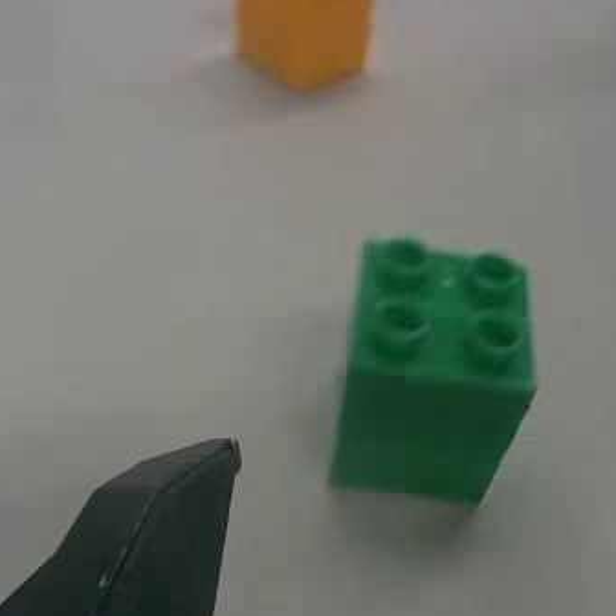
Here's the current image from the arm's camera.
Operator: Measure the width of the green cube at (439, 387) from the image. Answer in cm.
Robot: 3.0 centimeters
Operator: What's the camera's distance to the yellow-orange cube at (305, 15)? Answer in cm.
Robot: 20.0 centimeters
Operator: Say the depth of the green cube at (439, 387). Answer in cm.
Robot: 11.5 centimeters
